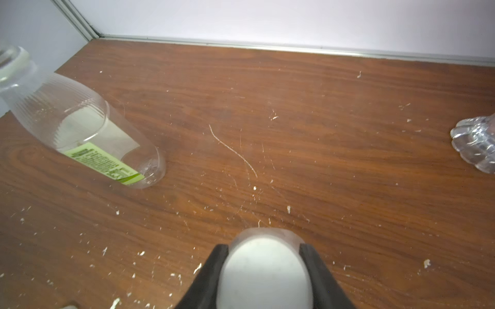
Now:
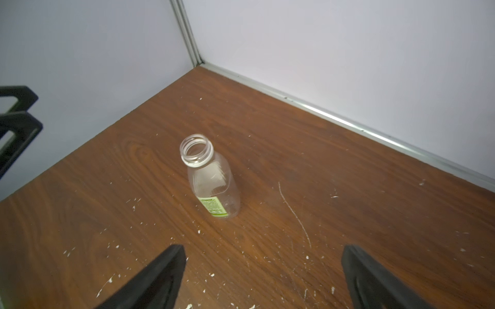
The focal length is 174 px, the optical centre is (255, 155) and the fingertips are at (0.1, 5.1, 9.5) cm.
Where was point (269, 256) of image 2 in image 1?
[210, 205]
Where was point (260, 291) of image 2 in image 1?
[206, 245]
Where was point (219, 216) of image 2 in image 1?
[135, 182]
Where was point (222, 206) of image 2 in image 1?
[121, 161]
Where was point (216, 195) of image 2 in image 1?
[89, 140]
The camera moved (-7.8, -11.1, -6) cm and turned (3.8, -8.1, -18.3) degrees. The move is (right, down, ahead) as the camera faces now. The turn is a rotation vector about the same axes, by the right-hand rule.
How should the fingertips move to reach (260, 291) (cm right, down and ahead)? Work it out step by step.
In image 1: (206, 245)
Lens distortion: small
With the camera's turn undone = (206, 245) rotated by (-3.8, 8.1, 18.3) degrees = (203, 240)
Disparity in x = 203 - 260 = -57 px
Pixels from centre = 203 - 255 = -52 px
Depth = (focal length × move right - pixels from centre × move ahead) / disparity = (174 × (-7.8) - (-52) × (-6)) / (-57) = (-1357.2 - 312) / (-57) = -1669.2 / (-57) = 29.3 cm
Right of the camera ≈ 0.8 cm
Down from the camera ≈ 21.5 cm
From the fingertips = (right, down, depth) - fingertips = (0.8, 21.5, 29.3) - (0.1, 5.1, 9.5) = (0.7, 16.4, 19.8) cm
If I closed now, would that point be between the fingertips? no
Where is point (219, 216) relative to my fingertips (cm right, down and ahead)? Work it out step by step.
In image 1: (135, 182)
Lens distortion: small
With the camera's turn undone = (135, 182) rotated by (-3.8, 8.1, 18.3) degrees = (164, 159)
Disparity in y = 159 - 216 = -57 px
Pixels from centre = 159 - 155 = 4 px
Depth = (focal length × move down - pixels from centre × move ahead) / disparity = (174 × (-11.1) - 4 × (-6)) / (-57) = (-1931.4 - (-24)) / (-57) = -1907.4 / (-57) = 33.5 cm
Right of the camera ≈ -7.1 cm
Down from the camera ≈ 11.0 cm
From the fingertips = (right, down, depth) - fingertips = (-7.1, 11.0, 33.5) - (0.1, 5.1, 9.5) = (-7.2, 5.9, 24.0) cm
If I closed now, would that point be between the fingertips? no
